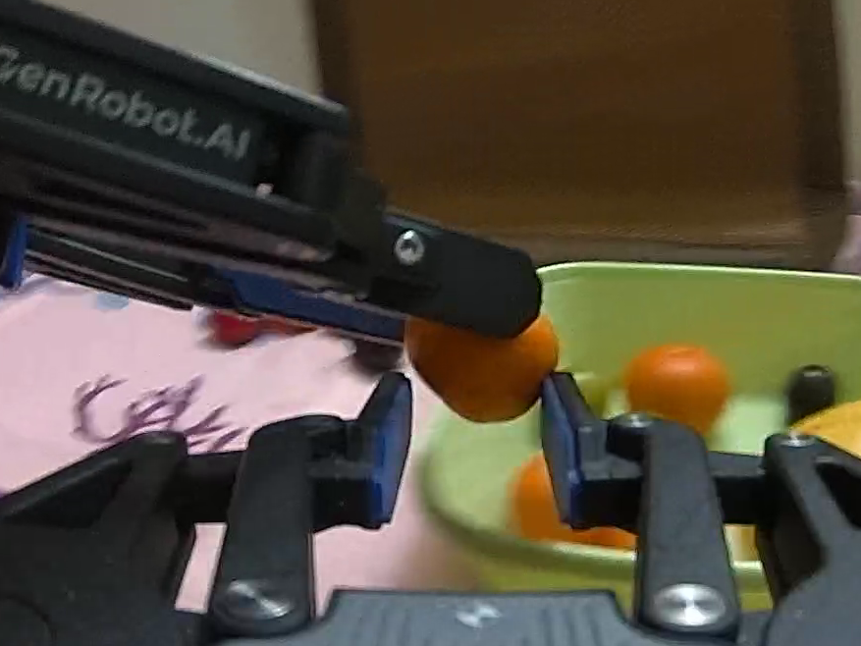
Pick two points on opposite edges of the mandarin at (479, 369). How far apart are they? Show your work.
Physical size ~ 2.8 cm
Opposite edges: (416, 372), (555, 367)
Size in the image = sqrt((555 - 416)**2 + (372 - 367)**2) = 139 px
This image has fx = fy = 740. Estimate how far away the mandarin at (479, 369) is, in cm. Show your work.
Depth = focal length * physical size / size in the image = 740 * 2.8 / 139 = 14.9 cm
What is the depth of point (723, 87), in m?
0.472
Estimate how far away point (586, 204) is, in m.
0.516
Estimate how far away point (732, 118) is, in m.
0.475
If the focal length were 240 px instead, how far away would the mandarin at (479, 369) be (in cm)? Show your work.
Depth = focal length * physical size / size in the image = 240 * 2.8 / 139 = 4.8 cm
